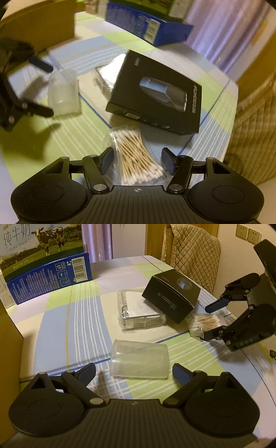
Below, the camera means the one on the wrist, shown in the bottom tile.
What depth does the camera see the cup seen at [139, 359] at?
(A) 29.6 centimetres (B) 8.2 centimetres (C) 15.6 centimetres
C
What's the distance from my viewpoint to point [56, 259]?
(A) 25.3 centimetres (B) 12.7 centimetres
A
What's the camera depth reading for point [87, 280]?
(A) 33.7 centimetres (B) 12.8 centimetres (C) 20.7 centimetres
A
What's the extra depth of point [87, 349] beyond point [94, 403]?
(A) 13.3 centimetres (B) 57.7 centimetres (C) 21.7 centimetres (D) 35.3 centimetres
A
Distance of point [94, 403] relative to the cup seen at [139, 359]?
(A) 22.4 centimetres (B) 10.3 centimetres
B
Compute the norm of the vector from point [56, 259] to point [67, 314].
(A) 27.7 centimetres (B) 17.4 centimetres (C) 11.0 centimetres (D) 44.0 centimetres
B
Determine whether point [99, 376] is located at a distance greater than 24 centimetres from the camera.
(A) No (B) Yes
A
